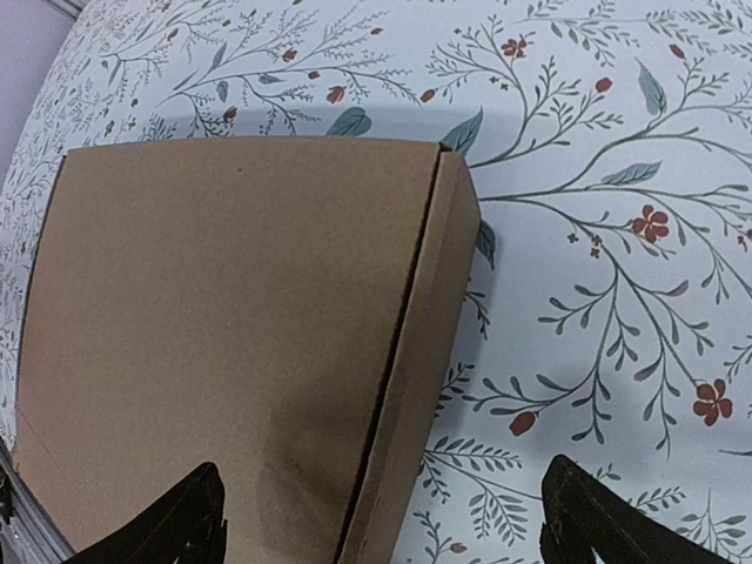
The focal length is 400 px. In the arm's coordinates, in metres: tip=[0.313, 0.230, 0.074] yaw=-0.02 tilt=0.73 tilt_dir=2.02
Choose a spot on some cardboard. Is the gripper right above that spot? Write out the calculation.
Cardboard: at (247, 300)
Going straight down, the gripper lands at: (400, 472)
Offset right in the picture ≈ -0.046 m
Offset up in the picture ≈ 0.052 m
Picture right, in the arm's axes = (cos(yaw), sin(yaw)) = (cos(-0.02), sin(-0.02)) = (1.000, -0.020)
Picture up, in the arm's axes = (-sin(yaw), cos(yaw)) = (0.020, 1.000)
Move = offset right · picture right + offset up · picture up = -0.046 · (1.000, -0.020) + 0.052 · (0.020, 1.000) = (-0.045, 0.053) m
Target = tip + move = (0.313, 0.230) + (-0.045, 0.053) = (0.268, 0.283) m
Length of the move = √((-0.045)² + 0.053²) = 0.070 m
Lined up (within 0.02 m)? 0.070 ≥ 0.02, so no
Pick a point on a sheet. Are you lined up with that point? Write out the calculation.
Sheet: at (596, 116)
Going straight down, the gripper lands at: (400, 472)
Offset right in the picture ≈ 0.078 m
Offset up in the picture ≈ 0.131 m
Picture right, in the arm's axes = (cos(yaw), sin(yaw)) = (cos(-0.02), sin(-0.02)) = (1.000, -0.020)
Picture up, in the arm's axes = (-sin(yaw), cos(yaw)) = (0.020, 1.000)
Move = offset right · picture right + offset up · picture up = 0.078 · (1.000, -0.020) + 0.131 · (0.020, 1.000) = (0.081, 0.129) m
Target = tip + move = (0.313, 0.230) + (0.081, 0.129) = (0.394, 0.359) m
Length of the move = √(0.081² + 0.129²) = 0.152 m
Lined up (within 0.02 m)? 0.152 ≥ 0.02, so no
